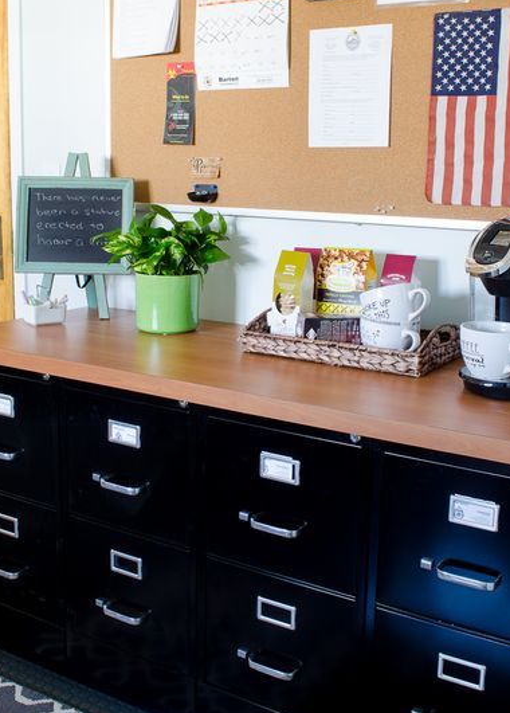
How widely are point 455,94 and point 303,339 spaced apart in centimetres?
65

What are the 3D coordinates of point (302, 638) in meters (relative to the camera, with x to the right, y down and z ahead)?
(0.09, 0.54, 1.68)

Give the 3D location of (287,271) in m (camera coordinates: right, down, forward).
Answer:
(0.08, -0.19, 1.98)

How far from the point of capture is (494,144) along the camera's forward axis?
1.88 meters

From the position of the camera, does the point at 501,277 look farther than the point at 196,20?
No

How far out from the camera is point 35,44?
8.43 feet

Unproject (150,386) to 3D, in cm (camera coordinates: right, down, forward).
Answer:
(-21, 6, 173)

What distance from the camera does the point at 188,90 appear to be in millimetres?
2283

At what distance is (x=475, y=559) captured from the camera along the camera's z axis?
4.77 ft

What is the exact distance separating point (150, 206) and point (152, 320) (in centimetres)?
34

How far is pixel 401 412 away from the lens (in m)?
1.49

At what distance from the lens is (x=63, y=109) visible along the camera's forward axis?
2.55 metres

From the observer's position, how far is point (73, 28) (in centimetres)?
248

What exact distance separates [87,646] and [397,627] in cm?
81

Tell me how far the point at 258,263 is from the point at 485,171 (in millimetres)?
640

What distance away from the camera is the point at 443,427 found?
1.41 m

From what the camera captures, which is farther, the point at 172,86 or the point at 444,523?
the point at 172,86

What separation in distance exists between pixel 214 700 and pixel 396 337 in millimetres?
848

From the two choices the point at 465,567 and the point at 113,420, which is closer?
the point at 465,567

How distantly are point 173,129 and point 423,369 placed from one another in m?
1.03

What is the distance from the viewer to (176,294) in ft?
6.95

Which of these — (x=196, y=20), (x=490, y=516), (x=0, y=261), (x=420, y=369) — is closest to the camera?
(x=490, y=516)

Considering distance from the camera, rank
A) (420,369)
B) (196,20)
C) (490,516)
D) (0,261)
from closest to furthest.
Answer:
(490,516) < (420,369) < (196,20) < (0,261)
